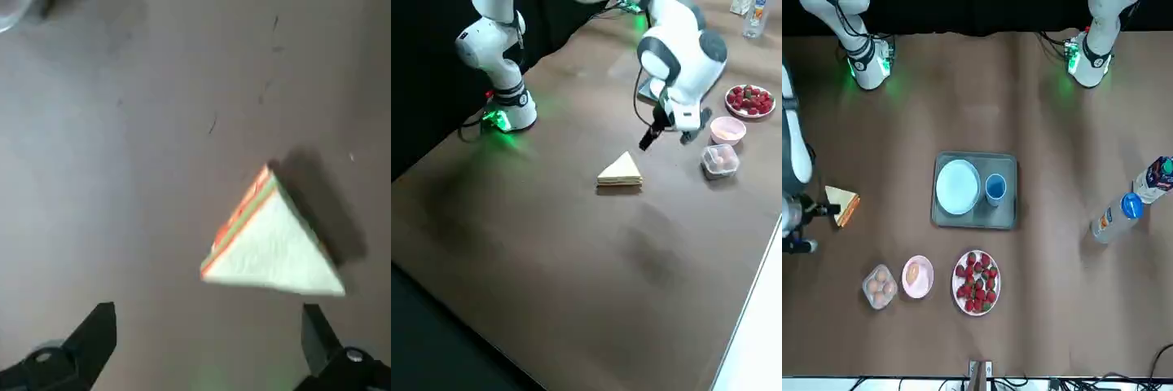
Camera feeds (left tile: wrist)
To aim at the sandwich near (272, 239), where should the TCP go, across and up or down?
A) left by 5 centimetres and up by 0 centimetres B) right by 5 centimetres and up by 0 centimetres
B) right by 5 centimetres and up by 0 centimetres
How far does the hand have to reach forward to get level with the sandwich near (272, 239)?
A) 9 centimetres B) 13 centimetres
B) 13 centimetres
